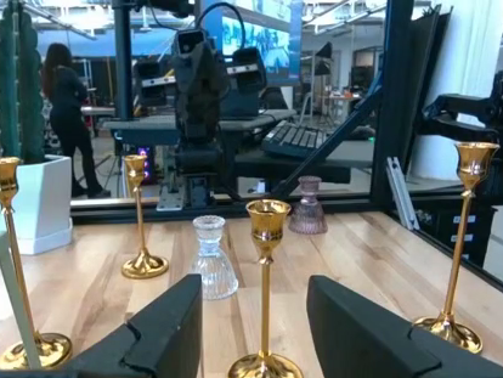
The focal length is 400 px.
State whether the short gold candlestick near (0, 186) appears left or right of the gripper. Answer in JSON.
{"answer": "left"}
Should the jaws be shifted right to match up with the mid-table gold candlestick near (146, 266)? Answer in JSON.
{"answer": false}
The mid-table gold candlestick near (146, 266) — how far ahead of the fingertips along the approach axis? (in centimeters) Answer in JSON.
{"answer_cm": 37.6}
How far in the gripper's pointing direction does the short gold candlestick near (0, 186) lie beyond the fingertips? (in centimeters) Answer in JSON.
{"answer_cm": 20.0}
